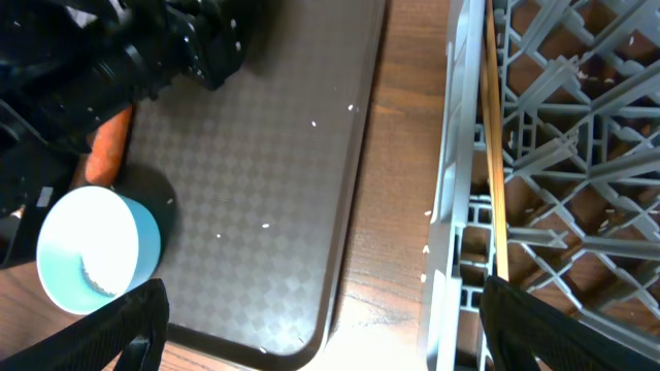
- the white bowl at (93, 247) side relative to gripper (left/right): Left.
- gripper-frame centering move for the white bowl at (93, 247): 25 centimeters left; 14 centimeters down.
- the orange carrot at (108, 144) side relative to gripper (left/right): Left.
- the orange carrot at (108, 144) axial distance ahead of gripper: 27 centimeters.
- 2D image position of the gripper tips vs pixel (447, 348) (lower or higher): Higher.
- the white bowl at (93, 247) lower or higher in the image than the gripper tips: Higher.
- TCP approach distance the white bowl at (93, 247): 22 centimeters.
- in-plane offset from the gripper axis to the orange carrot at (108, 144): 24 centimeters left; 4 centimeters down.
